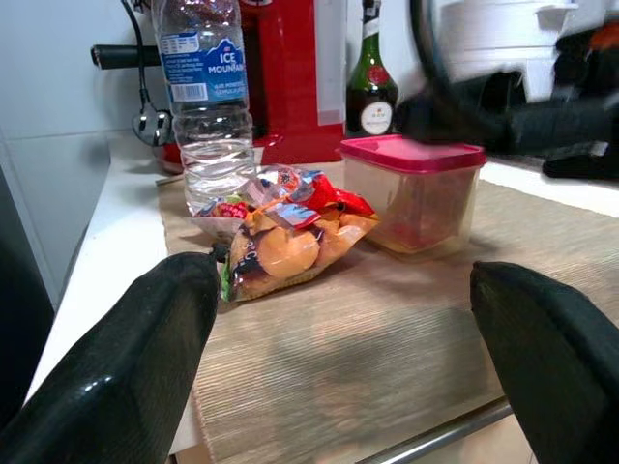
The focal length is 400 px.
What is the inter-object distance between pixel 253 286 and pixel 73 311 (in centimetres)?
10.5

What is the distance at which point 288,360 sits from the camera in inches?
7.12

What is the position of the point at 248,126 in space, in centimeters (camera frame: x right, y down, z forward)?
(-5.4, -8.7, 31.9)

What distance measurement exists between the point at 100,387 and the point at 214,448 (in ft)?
0.459

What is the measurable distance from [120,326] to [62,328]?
17.7 centimetres

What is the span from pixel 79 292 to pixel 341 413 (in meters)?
0.170

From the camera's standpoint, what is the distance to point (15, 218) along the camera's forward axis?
0.537 m

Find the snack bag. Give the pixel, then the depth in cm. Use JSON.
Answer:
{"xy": [285, 238], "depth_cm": 21.1}

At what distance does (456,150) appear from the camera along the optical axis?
246 mm

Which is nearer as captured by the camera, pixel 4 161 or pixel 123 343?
pixel 123 343

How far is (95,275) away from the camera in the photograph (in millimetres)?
260

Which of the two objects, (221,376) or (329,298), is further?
(329,298)

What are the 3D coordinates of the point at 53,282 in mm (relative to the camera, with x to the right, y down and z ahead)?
(-434, 82, 653)

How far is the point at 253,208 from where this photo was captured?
26.0 cm

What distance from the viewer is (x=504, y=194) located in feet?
1.237

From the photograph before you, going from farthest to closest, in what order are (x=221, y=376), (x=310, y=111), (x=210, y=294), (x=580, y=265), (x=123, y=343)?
(x=310, y=111), (x=580, y=265), (x=221, y=376), (x=210, y=294), (x=123, y=343)

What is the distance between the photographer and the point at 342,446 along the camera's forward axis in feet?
0.681

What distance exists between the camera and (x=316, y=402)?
0.188 metres

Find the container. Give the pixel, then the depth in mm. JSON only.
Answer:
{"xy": [411, 188], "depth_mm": 241}
